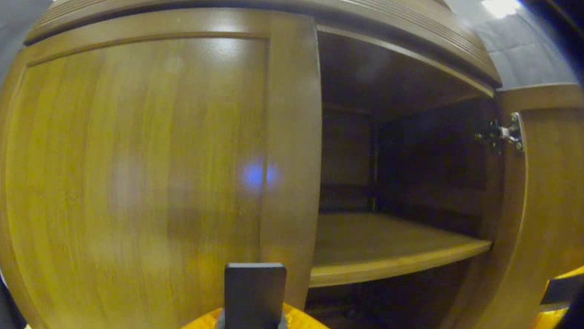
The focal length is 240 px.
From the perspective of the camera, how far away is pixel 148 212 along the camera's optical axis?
0.398 ft

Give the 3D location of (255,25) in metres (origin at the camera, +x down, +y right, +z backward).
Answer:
(-0.121, -0.021, -0.151)

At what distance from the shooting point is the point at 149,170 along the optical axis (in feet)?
0.404

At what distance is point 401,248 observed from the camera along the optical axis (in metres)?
0.243

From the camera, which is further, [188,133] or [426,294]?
[426,294]

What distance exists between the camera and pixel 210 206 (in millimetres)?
133

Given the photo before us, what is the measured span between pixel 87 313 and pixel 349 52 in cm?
36.5

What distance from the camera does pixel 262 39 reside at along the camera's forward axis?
0.152m

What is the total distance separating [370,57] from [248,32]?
140 millimetres

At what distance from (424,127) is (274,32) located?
37.0 centimetres

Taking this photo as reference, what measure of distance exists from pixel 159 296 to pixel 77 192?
0.324ft

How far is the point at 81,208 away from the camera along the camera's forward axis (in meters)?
0.107

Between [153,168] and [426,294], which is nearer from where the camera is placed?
[153,168]

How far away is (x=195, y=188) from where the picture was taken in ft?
0.429

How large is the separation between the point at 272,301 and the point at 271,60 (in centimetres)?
16.9

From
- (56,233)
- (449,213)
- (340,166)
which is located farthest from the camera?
(340,166)

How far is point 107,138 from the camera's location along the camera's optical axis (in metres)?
0.116

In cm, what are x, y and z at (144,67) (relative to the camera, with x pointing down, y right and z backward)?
(-8.0, -9.5, -12.7)

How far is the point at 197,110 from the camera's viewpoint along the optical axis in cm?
13.4

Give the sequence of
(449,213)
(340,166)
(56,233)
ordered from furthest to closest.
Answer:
(340,166) > (449,213) > (56,233)

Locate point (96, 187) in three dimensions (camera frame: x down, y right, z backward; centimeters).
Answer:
(1.3, -12.2, -11.1)

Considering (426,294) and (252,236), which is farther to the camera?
(426,294)

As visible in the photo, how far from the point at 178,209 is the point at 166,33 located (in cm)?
14.5
